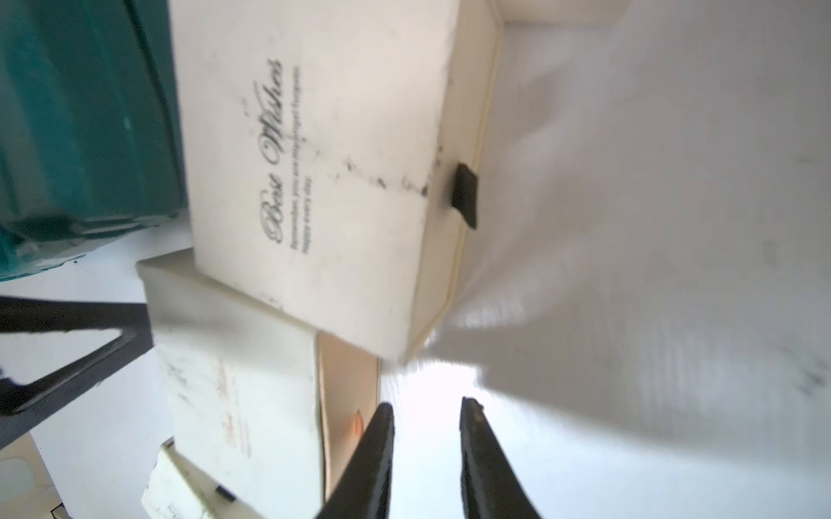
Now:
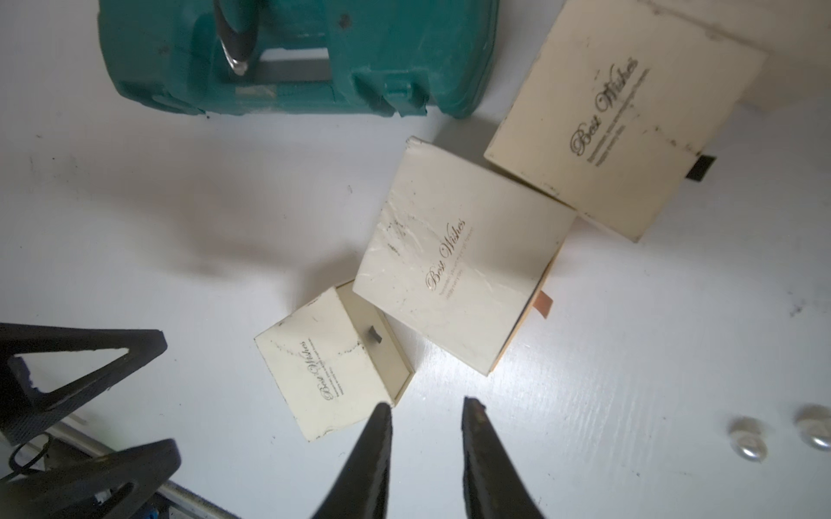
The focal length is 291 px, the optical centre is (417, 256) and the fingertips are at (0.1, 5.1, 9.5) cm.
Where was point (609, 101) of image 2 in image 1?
[275, 144]
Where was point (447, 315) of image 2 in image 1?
[260, 480]
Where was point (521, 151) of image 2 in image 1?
[222, 255]
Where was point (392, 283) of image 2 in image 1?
[201, 440]
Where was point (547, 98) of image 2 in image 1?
[210, 166]
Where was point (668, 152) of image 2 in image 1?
[380, 201]
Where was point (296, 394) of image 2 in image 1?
out of view
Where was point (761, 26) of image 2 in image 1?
out of view
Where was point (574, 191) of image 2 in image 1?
[297, 299]
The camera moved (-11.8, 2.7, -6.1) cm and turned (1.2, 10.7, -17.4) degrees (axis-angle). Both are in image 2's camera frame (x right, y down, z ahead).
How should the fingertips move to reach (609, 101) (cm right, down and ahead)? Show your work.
In image 1: (275, 144)
Lens distortion: small
Without the rotation = (275, 144) rotated by (-1.2, -10.7, 17.4) degrees = (248, 90)
Disparity in x = 248 - 609 = -361 px
Pixels from centre = 248 - 417 = -169 px
Depth = (focal length × move right - pixels from centre × move ahead) / disparity = (291 × (-11.8) - (-169) × (-6.1)) / (-361) = (-3433.8 - 1030.9) / (-361) = -4464.7 / (-361) = 12.4 cm
Right of the camera ≈ 8.2 cm
Down from the camera ≈ -6.2 cm
Offset = (right, down, depth) - fingertips = (8.2, -6.2, 12.4) - (0.1, 5.1, 9.5) = (8.1, -11.3, 2.9) cm
Between the fingers? no
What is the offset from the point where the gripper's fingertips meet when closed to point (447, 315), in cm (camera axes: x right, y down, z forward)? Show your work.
In image 1: (260, 480)
Lens distortion: small
Without the rotation = (260, 480) rotated by (-1.2, -10.7, 17.4) degrees = (102, 450)
Disparity in x = 102 - 447 = -345 px
Pixels from centre = 102 - 417 = -315 px
Depth = (focal length × move right - pixels from centre × move ahead) / disparity = (291 × (-11.8) - (-315) × (-6.1)) / (-345) = (-3433.8 - 1921.5) / (-345) = -5355.3 / (-345) = 15.5 cm
Right of the camera ≈ 1.6 cm
Down from the camera ≈ 2.9 cm
Offset = (right, down, depth) - fingertips = (1.6, 2.9, 15.5) - (0.1, 5.1, 9.5) = (1.5, -2.2, 6.0) cm
Between the fingers? no
